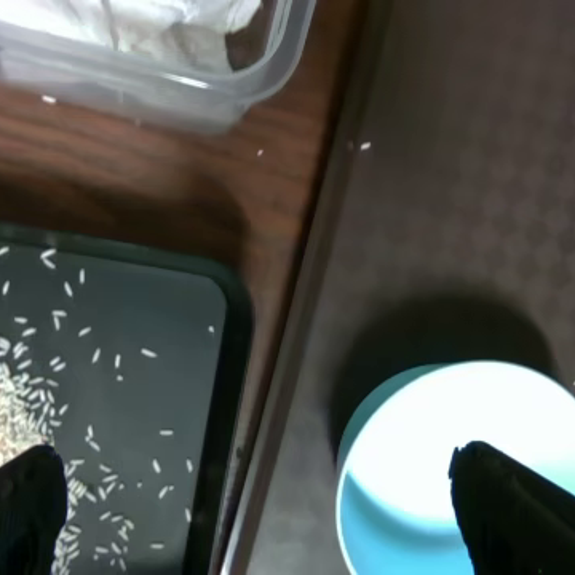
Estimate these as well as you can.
In the direction the gripper is pointing, how far off is the bowl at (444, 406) in cm? Reply in plain English. 13.6 cm.
What lateral correction lines the TCP up with the bowl in cm? Reply in plain English. 9.5 cm to the right or so.
